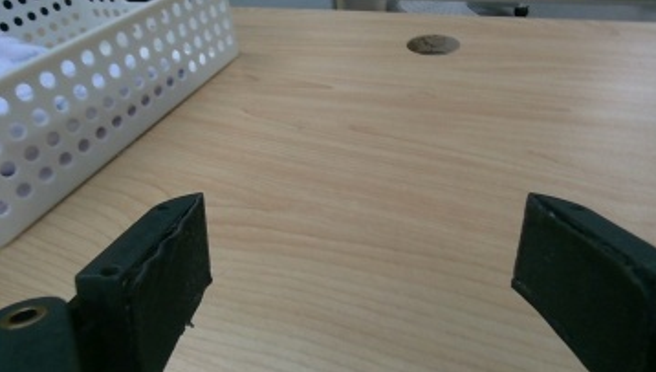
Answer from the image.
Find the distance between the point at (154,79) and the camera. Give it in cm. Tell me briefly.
Measured from the camera, the point at (154,79) is 29 cm away.
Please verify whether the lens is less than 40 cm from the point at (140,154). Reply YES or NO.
YES.
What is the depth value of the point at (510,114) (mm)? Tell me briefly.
From where the picture was taken, the point at (510,114) is about 276 mm away.
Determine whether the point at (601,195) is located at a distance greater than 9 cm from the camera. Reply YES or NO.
YES.
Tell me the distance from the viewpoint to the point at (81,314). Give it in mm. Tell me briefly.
The point at (81,314) has a depth from the camera of 62 mm.
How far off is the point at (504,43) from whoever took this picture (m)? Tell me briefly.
The point at (504,43) lies at roughly 0.36 m from the camera.
